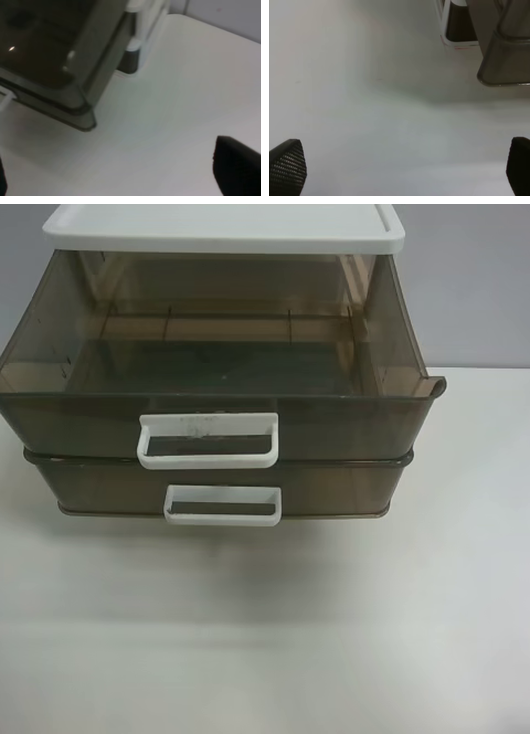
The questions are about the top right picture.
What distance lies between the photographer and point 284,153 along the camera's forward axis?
0.334ft

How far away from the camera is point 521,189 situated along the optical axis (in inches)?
4.29

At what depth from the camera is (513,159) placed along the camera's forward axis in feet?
0.378

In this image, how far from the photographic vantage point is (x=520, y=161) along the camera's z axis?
109 mm

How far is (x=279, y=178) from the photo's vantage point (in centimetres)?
9.8
